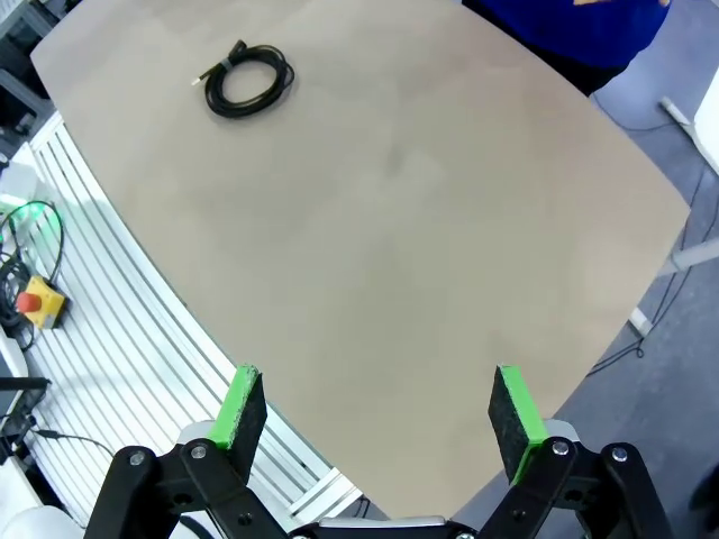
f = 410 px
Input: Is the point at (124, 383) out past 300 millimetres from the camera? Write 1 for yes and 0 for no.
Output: 1
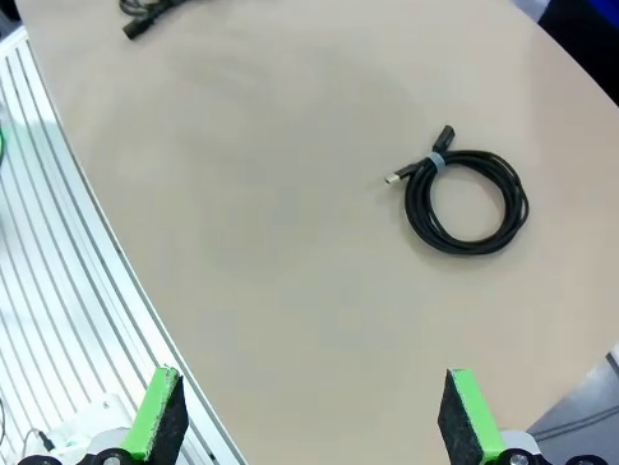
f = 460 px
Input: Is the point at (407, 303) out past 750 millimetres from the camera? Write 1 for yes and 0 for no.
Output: 0
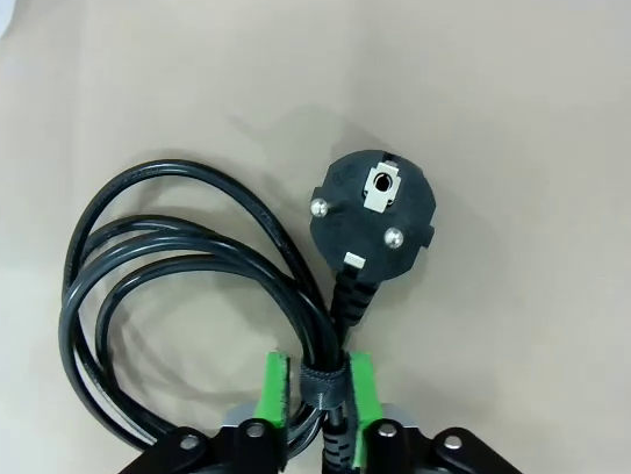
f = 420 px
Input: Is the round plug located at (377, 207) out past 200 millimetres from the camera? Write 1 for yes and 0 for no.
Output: 0
